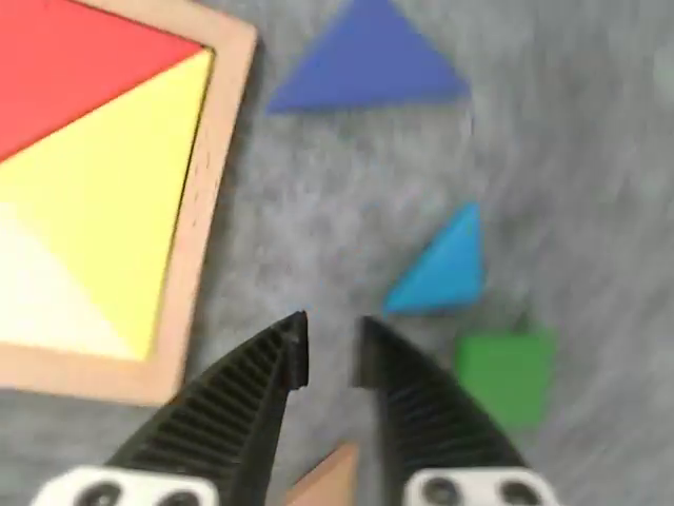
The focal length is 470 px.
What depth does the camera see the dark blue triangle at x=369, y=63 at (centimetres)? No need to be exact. 14
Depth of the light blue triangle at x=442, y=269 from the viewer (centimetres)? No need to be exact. 16
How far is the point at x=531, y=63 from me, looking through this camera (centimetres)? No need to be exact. 16
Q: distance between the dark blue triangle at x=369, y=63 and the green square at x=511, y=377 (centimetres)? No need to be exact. 12
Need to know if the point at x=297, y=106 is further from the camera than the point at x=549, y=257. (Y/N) N
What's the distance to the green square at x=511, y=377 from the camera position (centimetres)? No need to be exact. 17
